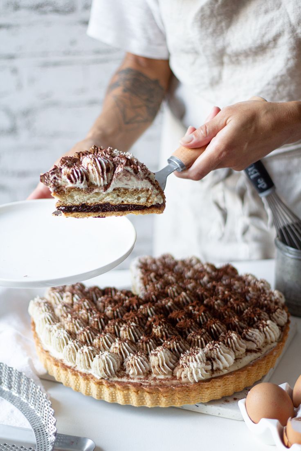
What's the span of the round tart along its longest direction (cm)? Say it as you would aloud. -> twenty-five centimetres
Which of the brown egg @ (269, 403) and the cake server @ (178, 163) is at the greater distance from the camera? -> the cake server
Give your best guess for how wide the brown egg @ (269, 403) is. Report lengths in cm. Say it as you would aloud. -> four centimetres
